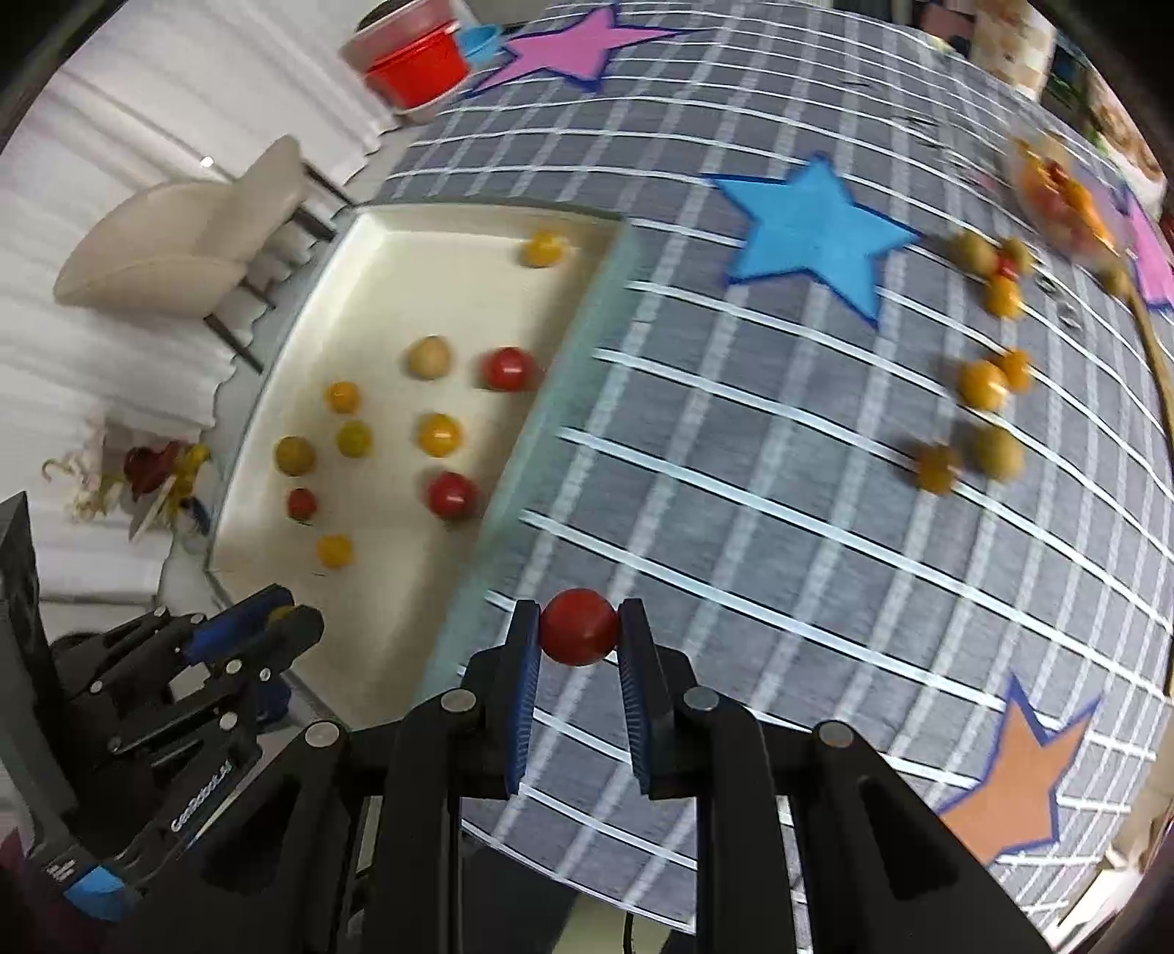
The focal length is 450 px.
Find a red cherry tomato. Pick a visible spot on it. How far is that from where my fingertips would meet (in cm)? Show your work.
Where the fingertips would meet: at (579, 626), depth ≈ 12.9 cm
Red cherry tomato: at (580, 624), depth ≈ 10.8 cm
Forward = object depth − fingertip depth = 10.8 − 12.9 = -2.1 cm
Right of the fingertips ≈ 0.0 cm
Down from the fingertips ≈ -0.7 cm
Distance = √(forward² + right² + down²) = √((-2.1)² + 0.0² + (-0.7)²) = 2.2 cm
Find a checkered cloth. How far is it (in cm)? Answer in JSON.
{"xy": [731, 481], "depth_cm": 18.6}
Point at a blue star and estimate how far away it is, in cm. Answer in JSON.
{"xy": [808, 227], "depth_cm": 18.6}
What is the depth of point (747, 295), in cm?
19.3
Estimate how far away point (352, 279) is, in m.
0.270
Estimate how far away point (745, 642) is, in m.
0.175
